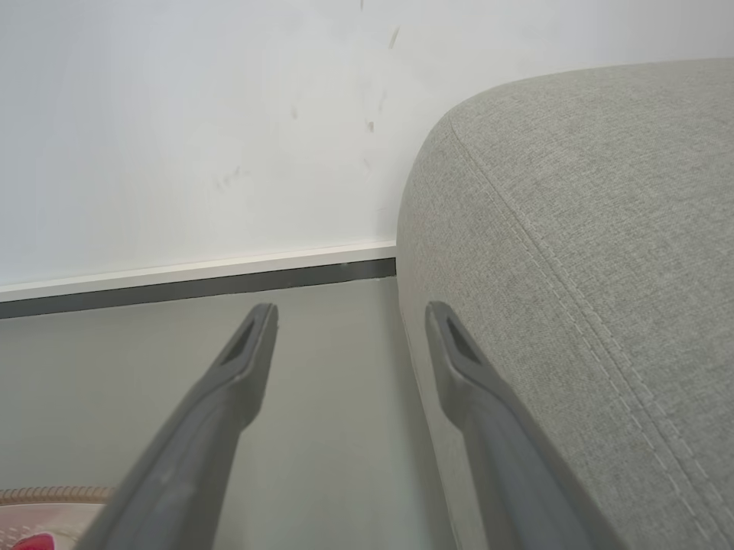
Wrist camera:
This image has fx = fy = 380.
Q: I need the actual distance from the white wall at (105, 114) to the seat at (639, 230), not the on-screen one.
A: 52.9 centimeters
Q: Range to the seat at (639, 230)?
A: 15.2 centimeters
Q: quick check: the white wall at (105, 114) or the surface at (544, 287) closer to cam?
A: The surface at (544, 287)
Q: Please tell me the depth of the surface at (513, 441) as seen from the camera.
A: 6.3 centimeters
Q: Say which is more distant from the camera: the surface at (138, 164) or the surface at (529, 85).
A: The surface at (138, 164)
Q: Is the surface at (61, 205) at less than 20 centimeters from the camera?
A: Nope
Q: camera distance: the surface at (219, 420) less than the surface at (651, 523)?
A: Yep
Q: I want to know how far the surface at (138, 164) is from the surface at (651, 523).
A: 56.8 centimeters
